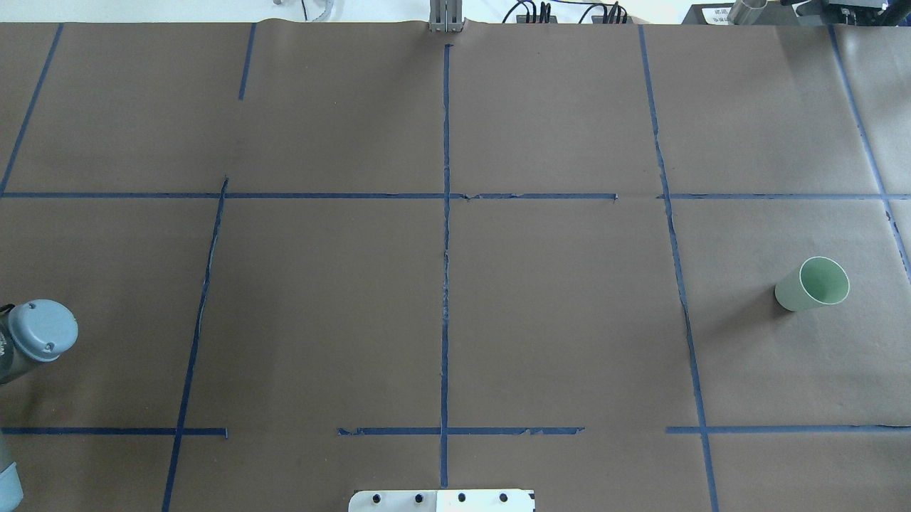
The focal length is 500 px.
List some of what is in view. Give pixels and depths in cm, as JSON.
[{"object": "aluminium frame post", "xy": [445, 16], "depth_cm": 99.2}, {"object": "steel tumbler cup", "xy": [741, 13], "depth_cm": 107.7}, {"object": "green plastic cup", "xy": [818, 281], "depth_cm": 80.5}]
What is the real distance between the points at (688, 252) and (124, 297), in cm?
95.3
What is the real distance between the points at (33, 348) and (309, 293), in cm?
35.4
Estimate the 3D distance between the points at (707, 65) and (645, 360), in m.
0.625
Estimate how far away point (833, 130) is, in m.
0.953
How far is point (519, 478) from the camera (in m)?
0.734
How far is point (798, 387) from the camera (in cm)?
78.8
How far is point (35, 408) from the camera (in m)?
0.760
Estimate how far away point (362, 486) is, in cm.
72.4
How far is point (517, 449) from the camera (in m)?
0.748
